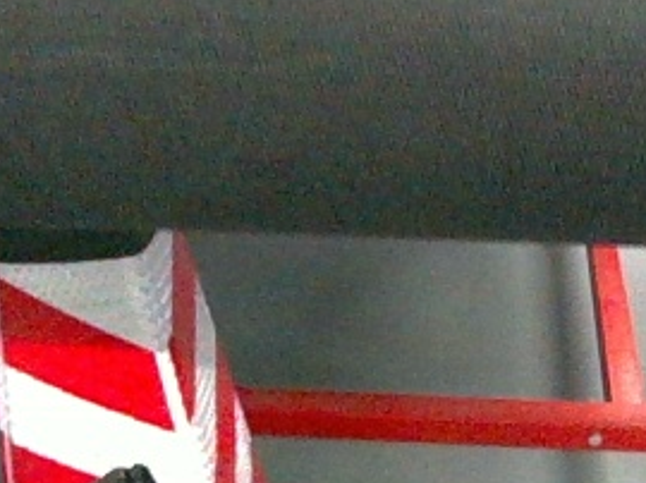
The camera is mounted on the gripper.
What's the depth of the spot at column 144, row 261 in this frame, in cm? 66.5 cm
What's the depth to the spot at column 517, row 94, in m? 0.203 m
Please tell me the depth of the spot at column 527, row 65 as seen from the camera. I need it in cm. 20.5 cm
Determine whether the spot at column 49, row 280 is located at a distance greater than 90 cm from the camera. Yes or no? no
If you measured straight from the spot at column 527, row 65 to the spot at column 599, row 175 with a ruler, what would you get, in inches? 1.1 in
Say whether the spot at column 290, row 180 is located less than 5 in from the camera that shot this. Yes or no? no
